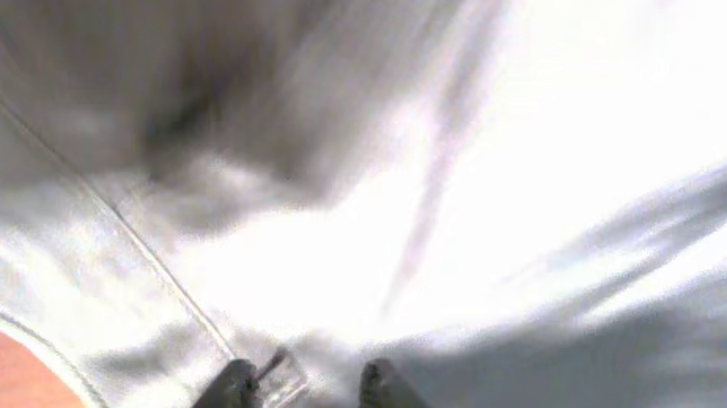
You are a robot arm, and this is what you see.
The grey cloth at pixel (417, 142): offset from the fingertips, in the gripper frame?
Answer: 3.2 centimeters right, 2.3 centimeters up, 7.0 centimeters forward
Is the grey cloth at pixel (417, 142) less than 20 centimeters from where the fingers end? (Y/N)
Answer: Y
